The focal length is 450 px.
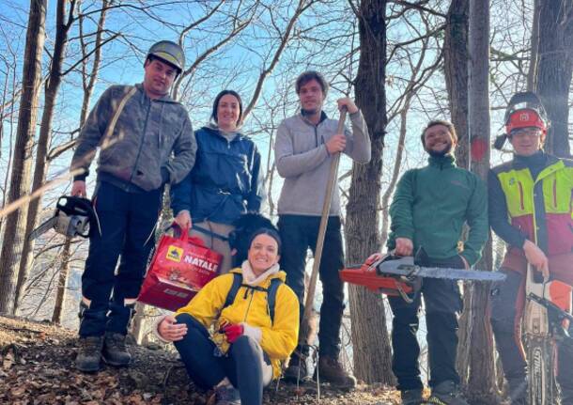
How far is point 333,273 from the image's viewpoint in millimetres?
3719

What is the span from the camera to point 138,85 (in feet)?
11.9

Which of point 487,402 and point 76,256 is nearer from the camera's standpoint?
point 487,402

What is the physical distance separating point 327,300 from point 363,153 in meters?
1.29

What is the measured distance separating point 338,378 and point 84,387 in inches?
76.4

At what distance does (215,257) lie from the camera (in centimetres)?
352

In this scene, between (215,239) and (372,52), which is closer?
(215,239)

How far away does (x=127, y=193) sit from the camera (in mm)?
3426

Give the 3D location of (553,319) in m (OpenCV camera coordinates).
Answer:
(1.91, 0.83, 3.20)

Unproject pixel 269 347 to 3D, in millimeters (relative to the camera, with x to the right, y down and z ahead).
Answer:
(-114, 945, 2922)

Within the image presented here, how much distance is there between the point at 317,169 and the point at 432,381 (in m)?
1.86

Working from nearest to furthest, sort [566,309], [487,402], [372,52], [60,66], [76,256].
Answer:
1. [566,309]
2. [487,402]
3. [372,52]
4. [60,66]
5. [76,256]

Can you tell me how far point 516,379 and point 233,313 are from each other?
214cm

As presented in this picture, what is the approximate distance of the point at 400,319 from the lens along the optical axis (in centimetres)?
336

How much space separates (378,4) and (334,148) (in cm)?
298

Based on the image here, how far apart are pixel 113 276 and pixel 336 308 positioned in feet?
5.90

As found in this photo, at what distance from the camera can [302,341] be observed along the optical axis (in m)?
3.59

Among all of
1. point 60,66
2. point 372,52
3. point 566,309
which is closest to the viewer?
point 566,309

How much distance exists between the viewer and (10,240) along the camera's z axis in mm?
7113

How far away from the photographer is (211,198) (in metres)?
3.61

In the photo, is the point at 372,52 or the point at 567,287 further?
the point at 372,52

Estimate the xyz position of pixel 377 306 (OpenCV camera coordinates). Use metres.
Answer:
(1.16, 1.33, 5.72)

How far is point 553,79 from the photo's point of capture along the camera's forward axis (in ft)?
18.8
